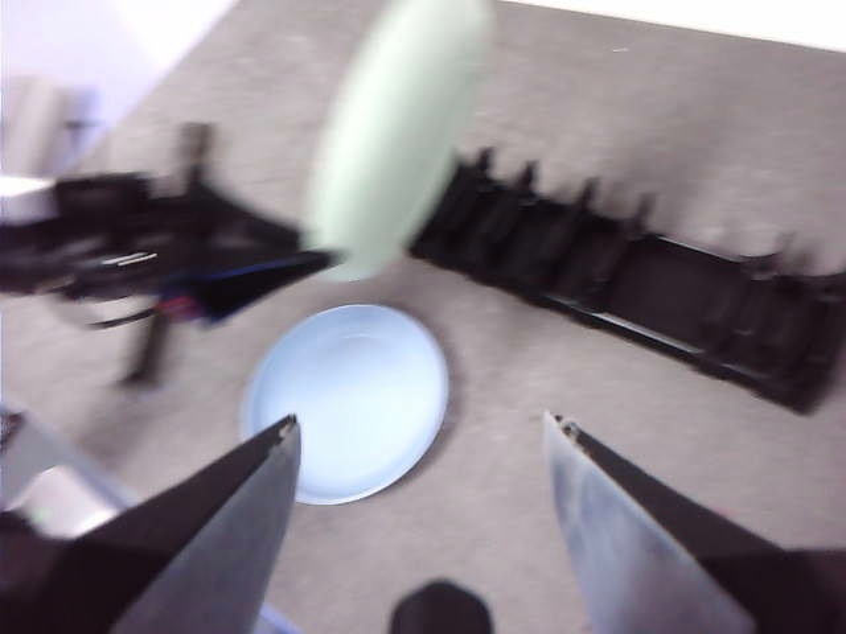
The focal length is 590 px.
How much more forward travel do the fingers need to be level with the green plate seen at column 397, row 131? The green plate seen at column 397, row 131 is 285 mm ahead.
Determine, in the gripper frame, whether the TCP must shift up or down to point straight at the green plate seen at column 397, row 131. Shift up.
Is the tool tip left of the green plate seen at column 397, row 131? No
